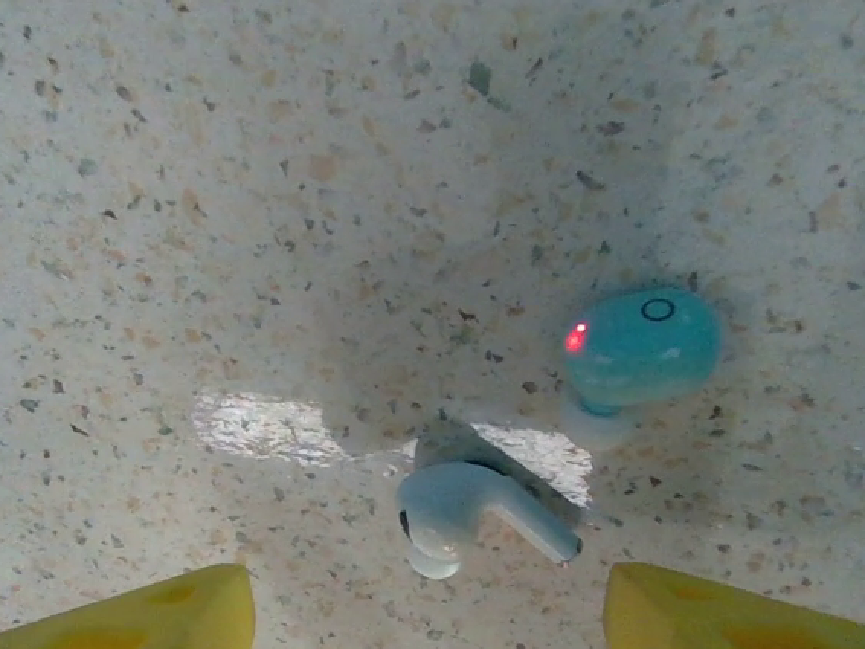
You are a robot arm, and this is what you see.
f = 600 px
left or right: which way does the teal earbud seen at 641,348 go to reach the white earbud seen at 455,512?
a) right
b) left
b)

Considering only width, is the teal earbud seen at 641,348 narrow enough to pass between fingers opened to 39 millimeters?
a) Yes
b) No
a)

Looking at the frame, which way is the teal earbud seen at 641,348 from the white earbud seen at 455,512, up or down?
a) down
b) up
b)

